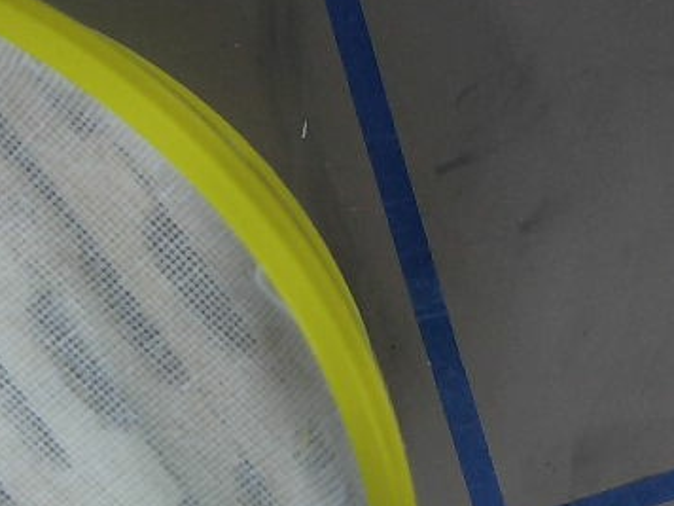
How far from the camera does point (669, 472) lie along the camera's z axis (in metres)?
0.283

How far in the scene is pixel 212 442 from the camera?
0.176 m

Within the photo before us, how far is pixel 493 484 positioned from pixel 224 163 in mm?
179

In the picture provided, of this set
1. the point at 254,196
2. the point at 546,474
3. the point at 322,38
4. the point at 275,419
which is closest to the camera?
the point at 254,196

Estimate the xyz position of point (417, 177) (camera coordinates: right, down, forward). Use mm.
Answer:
(24, -23, 265)

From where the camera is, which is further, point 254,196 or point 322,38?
point 322,38

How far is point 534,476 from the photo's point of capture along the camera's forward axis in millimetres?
280

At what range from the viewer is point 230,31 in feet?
0.841

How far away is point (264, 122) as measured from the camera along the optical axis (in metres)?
0.260

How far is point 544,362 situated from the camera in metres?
0.275

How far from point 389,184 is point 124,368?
4.54 inches

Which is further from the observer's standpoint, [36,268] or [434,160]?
[434,160]

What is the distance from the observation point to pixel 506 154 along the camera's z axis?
0.266 m

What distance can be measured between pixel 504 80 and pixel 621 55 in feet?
0.120

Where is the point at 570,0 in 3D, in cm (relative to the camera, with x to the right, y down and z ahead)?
(7.0, -7.5, 26.1)

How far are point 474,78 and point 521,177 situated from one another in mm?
33

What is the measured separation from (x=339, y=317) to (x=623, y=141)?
15.8cm

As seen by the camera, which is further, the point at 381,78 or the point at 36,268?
the point at 381,78

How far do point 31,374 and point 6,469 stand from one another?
0.021m

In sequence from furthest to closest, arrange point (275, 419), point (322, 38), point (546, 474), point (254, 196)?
point (546, 474) → point (322, 38) → point (275, 419) → point (254, 196)

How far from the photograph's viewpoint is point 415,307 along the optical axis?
0.271 metres

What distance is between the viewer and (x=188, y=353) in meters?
0.174

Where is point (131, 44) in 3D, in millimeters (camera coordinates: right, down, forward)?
(-60, -61, 255)
